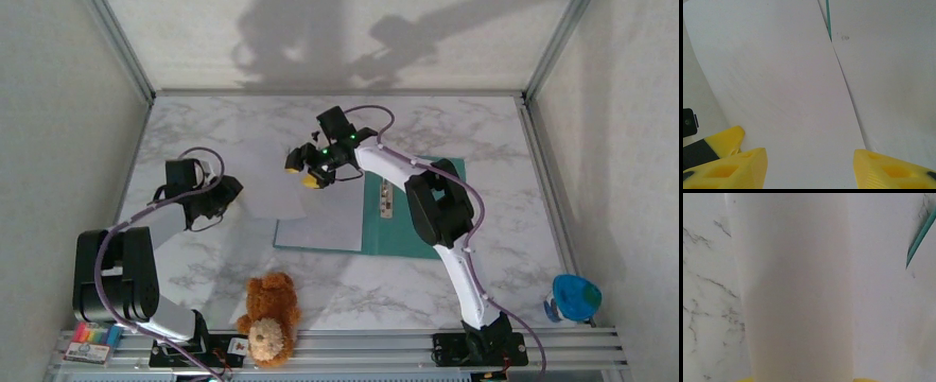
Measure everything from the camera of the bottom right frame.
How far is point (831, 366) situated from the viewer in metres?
0.073

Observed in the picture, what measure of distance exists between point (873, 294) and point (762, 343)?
14.2cm

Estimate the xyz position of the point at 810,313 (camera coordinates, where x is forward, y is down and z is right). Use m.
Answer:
(0.068, 0.006, 0.000)

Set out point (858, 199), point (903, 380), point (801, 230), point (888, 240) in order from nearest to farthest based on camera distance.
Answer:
point (801, 230) → point (858, 199) → point (888, 240) → point (903, 380)

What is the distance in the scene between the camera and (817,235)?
0.216ft

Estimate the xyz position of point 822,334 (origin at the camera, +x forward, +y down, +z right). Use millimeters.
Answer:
(70, 12, 3)

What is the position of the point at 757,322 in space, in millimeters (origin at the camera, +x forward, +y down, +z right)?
(71, 9, -13)

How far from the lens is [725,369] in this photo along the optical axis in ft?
0.426

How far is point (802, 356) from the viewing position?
0.070 m

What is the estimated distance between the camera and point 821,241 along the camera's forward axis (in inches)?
2.62

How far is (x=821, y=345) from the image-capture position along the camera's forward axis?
0.071 metres

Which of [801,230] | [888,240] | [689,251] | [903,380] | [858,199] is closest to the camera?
[801,230]

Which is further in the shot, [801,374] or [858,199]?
[858,199]

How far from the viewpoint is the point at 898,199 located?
20.9 cm

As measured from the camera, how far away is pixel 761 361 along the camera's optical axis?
7.3 centimetres

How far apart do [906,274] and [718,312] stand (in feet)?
0.508

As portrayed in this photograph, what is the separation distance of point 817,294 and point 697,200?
0.242 ft

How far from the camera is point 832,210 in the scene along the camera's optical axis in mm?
68

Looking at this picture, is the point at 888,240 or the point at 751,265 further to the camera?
the point at 888,240

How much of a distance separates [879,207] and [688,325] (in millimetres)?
140

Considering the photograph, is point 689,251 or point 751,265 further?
point 689,251

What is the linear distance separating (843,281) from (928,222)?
189 millimetres

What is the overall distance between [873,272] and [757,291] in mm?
142
